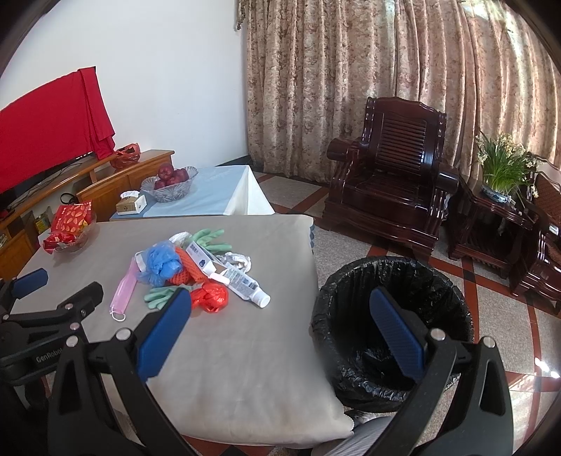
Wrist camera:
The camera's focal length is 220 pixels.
* **the surface at column 281, row 212 z-depth:** 1.8 m
* **the surface at column 235, row 53 z-depth:** 2.0 m
* **the surface at column 215, row 130 z-depth:** 2.2 m
* **the surface at column 277, row 106 z-depth:** 2.1 m
* **the surface at column 306, row 175 z-depth:** 2.3 m
* **the surface at column 145, row 267 z-depth:** 0.4 m
